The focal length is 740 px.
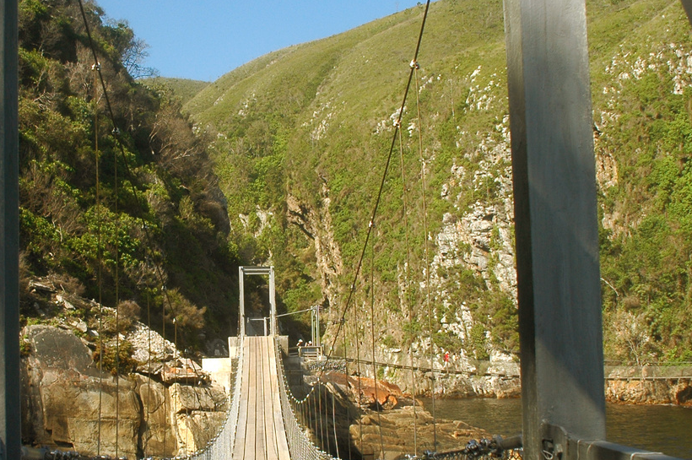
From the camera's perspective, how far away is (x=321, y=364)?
64.4 ft

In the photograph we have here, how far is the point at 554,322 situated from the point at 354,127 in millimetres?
41404

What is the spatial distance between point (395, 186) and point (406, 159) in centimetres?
450

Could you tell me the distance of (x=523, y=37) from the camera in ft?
4.61

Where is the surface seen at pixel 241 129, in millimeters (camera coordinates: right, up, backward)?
(-8125, 7650, -56606)

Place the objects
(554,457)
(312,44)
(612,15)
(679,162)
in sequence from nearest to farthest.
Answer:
(554,457) → (679,162) → (612,15) → (312,44)

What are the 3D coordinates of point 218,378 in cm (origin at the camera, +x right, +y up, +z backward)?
(-259, -301, -1452)

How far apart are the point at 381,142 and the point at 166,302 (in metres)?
24.8

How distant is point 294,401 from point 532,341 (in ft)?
47.2

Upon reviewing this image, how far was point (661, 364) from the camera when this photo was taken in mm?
22859

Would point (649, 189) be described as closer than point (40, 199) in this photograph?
No

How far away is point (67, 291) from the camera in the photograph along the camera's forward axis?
469 inches

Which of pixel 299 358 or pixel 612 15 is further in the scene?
pixel 612 15

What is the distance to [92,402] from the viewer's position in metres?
9.01

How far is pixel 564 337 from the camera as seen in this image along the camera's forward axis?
4.29 ft

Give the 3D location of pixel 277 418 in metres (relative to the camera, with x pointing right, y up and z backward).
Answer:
(-1.04, -2.82, -10.81)

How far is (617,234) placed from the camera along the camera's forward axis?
2820 cm

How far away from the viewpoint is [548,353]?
1.30 metres

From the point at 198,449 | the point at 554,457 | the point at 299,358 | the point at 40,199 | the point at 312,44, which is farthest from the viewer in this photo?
the point at 312,44

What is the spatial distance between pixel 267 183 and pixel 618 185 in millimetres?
24585

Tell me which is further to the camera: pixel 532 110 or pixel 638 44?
pixel 638 44

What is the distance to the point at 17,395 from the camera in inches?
48.6

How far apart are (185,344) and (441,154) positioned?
2111 cm
